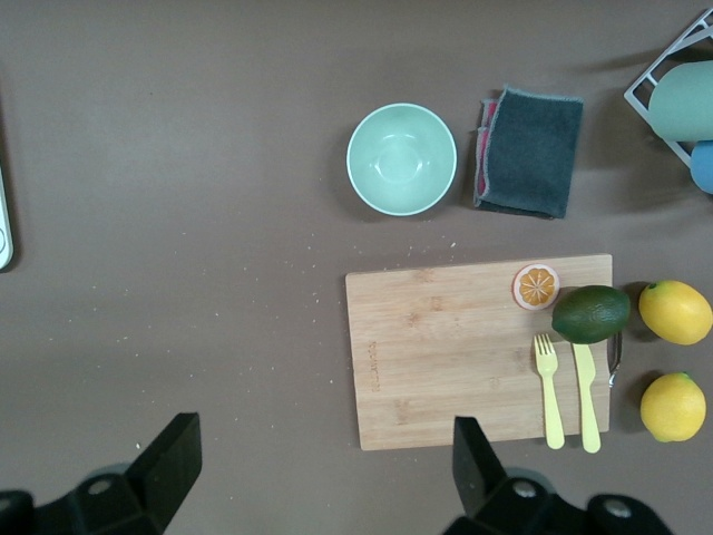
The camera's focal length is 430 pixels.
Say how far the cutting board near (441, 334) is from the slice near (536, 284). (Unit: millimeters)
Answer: approximately 131 mm
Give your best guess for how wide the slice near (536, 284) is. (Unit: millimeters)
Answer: approximately 58 mm
